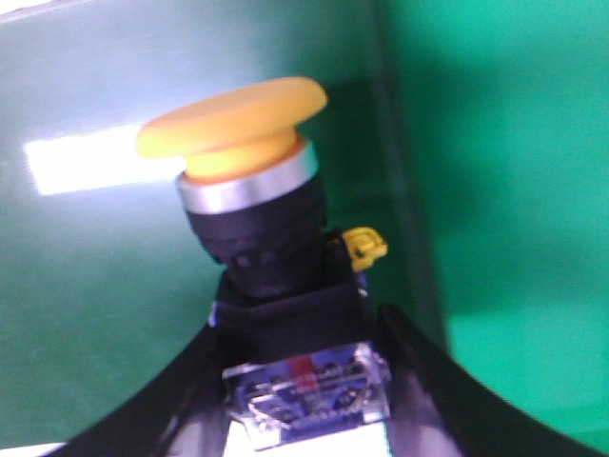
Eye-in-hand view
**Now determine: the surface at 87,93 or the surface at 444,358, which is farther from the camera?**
surface at 87,93

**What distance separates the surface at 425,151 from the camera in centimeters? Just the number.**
18.4

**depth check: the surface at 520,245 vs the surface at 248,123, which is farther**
surface at 520,245

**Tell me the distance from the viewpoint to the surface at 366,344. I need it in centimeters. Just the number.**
9.5

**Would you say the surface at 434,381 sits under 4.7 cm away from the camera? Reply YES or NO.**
NO

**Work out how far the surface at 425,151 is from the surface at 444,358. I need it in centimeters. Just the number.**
11.4

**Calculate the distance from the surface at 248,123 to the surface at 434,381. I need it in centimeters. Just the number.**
5.3

